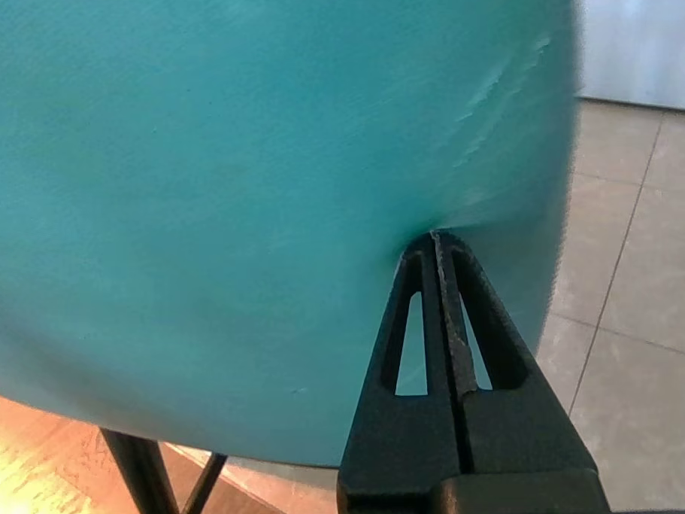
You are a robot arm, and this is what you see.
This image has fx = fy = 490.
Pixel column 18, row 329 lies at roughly 7.0 inches from the camera.
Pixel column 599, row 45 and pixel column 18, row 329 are 76.0 inches apart.
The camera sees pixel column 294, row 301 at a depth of 5.5 inches.
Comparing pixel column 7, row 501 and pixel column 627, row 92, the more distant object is pixel column 627, row 92.
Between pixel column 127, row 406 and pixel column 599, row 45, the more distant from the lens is pixel column 599, row 45.
